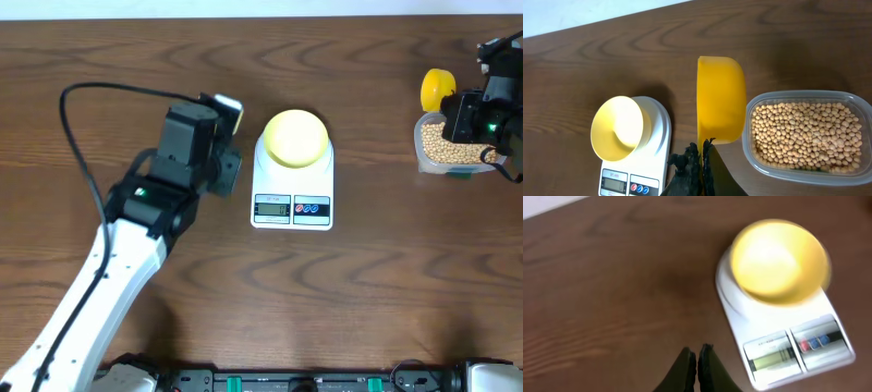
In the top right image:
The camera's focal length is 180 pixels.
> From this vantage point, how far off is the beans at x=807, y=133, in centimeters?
It's 24.5 centimeters away.
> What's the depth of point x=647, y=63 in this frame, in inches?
Maybe 17.5 inches.
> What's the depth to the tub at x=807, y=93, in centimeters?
25.0 centimeters.
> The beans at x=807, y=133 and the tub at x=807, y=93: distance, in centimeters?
Somewhere around 5.6 centimeters.
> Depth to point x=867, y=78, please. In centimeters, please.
Roughly 28.8 centimeters from the viewpoint.
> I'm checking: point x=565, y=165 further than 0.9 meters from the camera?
nope
